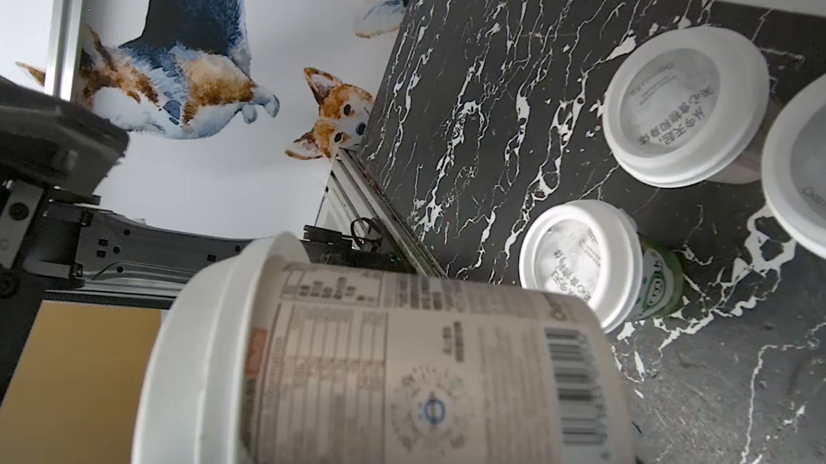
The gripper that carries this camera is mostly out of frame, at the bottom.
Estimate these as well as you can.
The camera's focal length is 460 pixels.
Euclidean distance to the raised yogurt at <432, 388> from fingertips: 1.3 inches
